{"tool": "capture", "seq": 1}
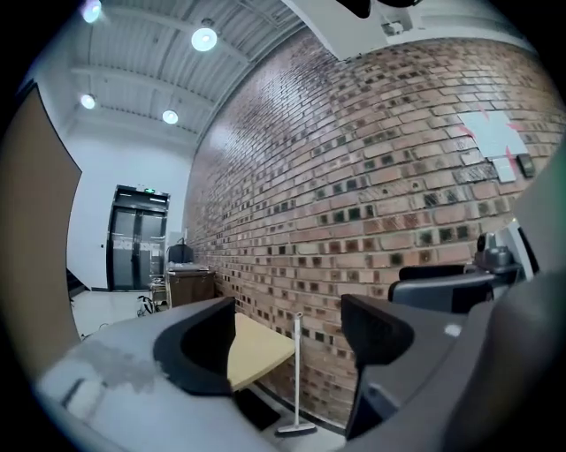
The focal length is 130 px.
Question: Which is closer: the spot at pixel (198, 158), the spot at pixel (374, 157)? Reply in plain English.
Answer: It looks like the spot at pixel (374, 157) is nearer.

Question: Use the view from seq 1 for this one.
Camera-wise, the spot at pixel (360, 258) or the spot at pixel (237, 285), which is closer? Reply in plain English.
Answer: The spot at pixel (360, 258), I think.

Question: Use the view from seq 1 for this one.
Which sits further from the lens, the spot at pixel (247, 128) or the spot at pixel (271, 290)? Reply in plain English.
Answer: The farther one is the spot at pixel (247, 128).

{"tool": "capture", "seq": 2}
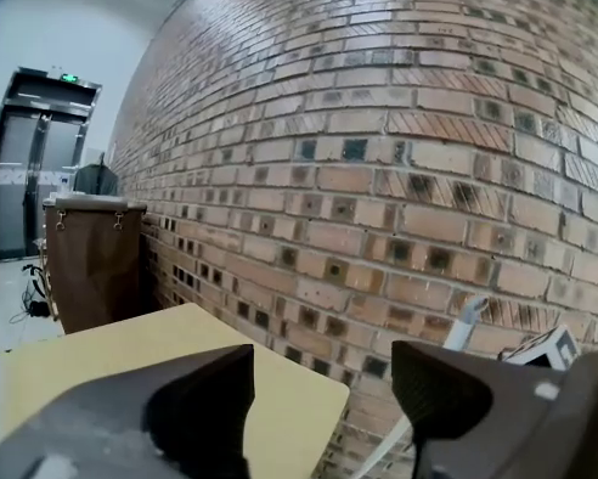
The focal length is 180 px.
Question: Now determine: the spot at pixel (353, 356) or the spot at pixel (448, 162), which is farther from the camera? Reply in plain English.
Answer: The spot at pixel (353, 356), it's more distant.

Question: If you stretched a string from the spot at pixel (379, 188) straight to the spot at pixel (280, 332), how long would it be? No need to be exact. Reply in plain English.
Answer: Just about 393 millimetres.

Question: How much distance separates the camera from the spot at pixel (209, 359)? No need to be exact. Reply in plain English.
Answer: Its depth is about 66 millimetres.

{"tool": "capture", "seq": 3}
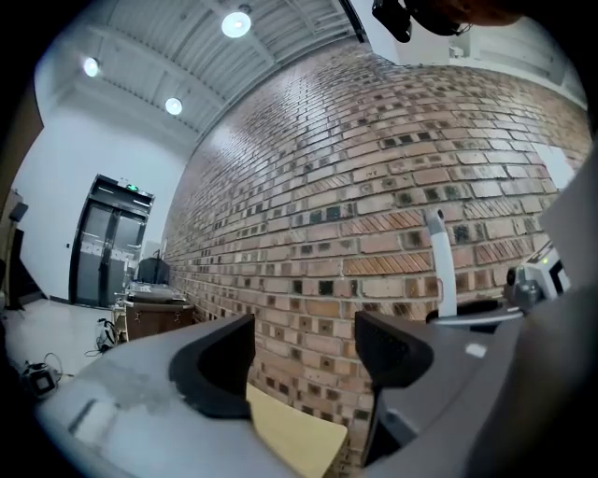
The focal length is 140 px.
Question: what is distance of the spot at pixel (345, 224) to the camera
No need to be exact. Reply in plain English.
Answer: 424 millimetres.

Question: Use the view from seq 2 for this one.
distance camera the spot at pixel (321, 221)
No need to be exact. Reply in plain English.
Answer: About 366 millimetres from the camera.

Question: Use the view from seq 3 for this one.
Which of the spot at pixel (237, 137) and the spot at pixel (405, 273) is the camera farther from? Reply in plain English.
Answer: The spot at pixel (237, 137) is the farther one.

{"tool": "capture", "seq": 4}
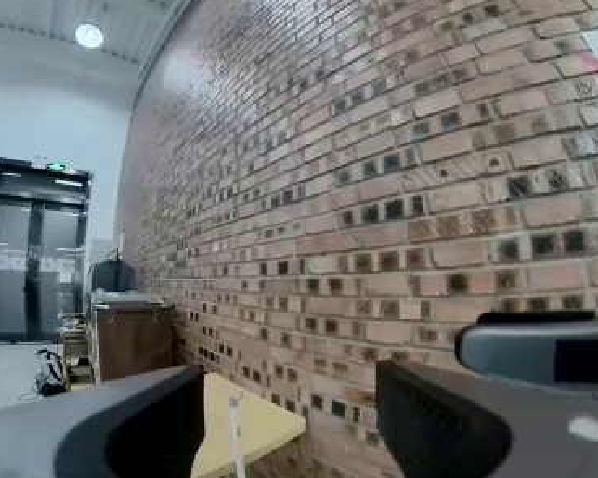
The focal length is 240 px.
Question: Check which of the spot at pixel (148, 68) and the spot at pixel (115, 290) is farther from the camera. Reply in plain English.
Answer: The more distant is the spot at pixel (148, 68).

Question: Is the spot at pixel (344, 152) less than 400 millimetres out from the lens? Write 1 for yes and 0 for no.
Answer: 0

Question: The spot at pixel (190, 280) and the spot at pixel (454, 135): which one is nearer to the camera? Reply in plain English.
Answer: The spot at pixel (454, 135) is closer to the camera.

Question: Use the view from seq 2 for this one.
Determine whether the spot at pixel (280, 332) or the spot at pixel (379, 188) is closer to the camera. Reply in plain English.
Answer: The spot at pixel (379, 188) is closer to the camera.

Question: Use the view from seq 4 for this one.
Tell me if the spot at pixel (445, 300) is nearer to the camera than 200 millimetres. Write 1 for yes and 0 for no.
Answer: 0

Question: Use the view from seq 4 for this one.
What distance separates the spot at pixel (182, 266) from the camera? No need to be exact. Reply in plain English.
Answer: 1407 millimetres from the camera.

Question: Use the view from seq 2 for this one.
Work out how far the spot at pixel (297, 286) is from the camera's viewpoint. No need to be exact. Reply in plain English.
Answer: It's about 396 millimetres away.

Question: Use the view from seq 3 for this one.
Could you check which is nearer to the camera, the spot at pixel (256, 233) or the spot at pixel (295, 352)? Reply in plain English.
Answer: Looks like the spot at pixel (295, 352).

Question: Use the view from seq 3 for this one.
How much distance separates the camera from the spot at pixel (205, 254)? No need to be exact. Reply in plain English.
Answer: The depth is 910 millimetres.

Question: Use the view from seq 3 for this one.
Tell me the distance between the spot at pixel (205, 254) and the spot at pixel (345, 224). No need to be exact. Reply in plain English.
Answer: Somewhere around 991 millimetres.

